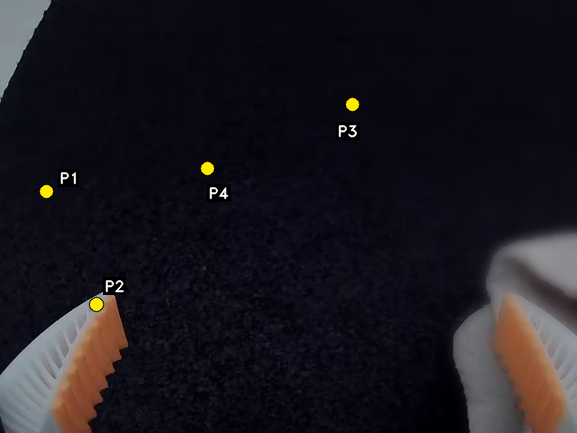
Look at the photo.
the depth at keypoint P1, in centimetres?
22.2 cm
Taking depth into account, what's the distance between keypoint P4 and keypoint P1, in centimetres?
9.0 cm
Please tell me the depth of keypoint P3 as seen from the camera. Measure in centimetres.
25.6 cm
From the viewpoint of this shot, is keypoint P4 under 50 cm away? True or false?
true
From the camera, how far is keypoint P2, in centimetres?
10.2 cm
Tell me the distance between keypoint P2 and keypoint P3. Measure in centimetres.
18.7 cm
